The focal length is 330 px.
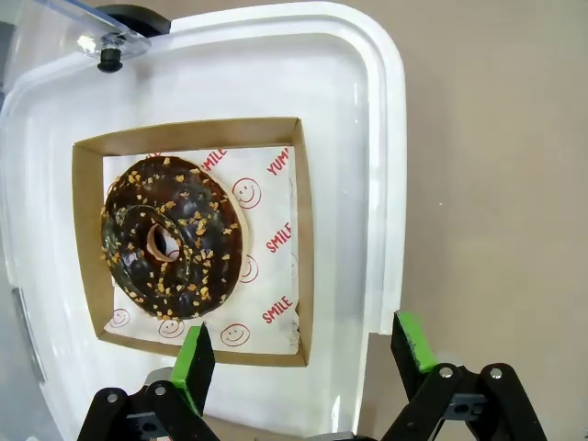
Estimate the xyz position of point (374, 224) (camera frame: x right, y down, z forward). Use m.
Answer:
(0.041, 0.000, 0.164)

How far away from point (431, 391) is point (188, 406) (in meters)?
0.076

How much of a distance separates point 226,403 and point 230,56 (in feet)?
0.763

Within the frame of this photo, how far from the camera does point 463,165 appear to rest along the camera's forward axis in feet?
0.584

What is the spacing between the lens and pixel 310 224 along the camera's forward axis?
0.598 feet

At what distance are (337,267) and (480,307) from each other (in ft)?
0.330

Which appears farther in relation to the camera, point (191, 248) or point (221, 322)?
point (221, 322)

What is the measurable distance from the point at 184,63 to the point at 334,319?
17.9 centimetres

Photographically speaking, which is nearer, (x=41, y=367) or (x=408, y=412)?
(x=408, y=412)

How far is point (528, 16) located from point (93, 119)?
1.032 ft

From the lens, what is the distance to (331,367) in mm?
199

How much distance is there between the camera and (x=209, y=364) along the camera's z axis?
136mm

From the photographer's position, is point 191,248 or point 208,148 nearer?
point 191,248

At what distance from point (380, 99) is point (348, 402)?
0.596ft

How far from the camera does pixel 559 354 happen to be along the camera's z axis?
0.185 meters

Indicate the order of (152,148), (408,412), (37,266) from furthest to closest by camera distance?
(37,266)
(152,148)
(408,412)

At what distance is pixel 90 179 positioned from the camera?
0.185 metres

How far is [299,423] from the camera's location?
21.0 centimetres

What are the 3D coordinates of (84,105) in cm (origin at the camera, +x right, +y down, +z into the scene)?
(-15.2, -8.7, 19.7)

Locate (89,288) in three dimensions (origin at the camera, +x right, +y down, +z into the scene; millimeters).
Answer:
(-134, 41, 187)

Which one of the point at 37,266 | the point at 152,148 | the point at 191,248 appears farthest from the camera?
the point at 37,266

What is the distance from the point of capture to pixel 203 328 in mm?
140

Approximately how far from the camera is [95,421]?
7.8cm
